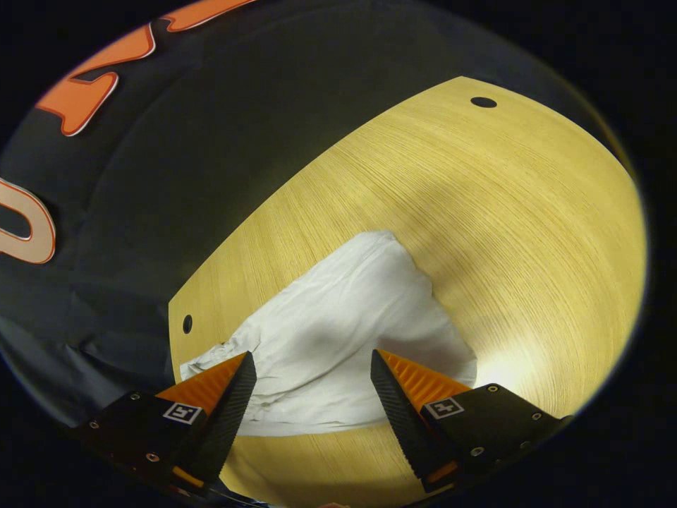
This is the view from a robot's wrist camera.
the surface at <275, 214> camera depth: 436 mm.
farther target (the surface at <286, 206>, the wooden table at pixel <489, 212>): The surface at <286, 206>.
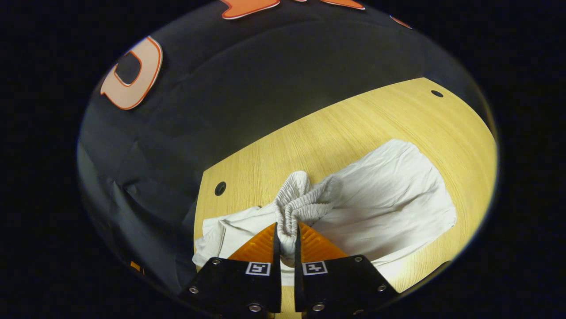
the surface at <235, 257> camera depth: 72 mm.
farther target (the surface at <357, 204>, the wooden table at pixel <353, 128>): The wooden table at pixel <353, 128>.
